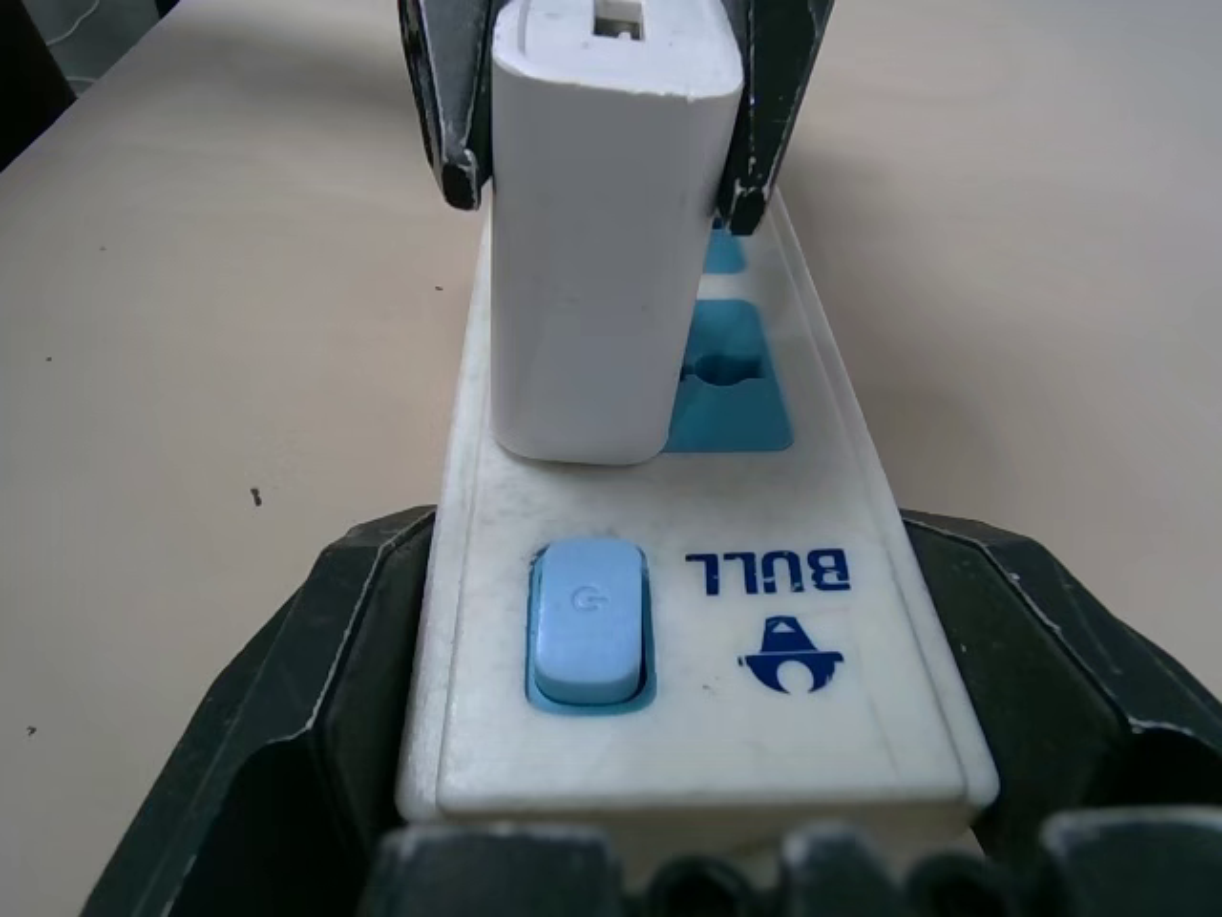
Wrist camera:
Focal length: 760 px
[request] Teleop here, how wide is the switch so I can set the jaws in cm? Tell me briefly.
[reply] I'd put it at 1.0 centimeters.
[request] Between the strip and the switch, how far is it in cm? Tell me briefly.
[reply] It comes to 0.9 centimeters.
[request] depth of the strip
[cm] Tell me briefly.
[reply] Roughly 7.5 centimeters.
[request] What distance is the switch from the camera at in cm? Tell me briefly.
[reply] The depth is 7.2 centimeters.
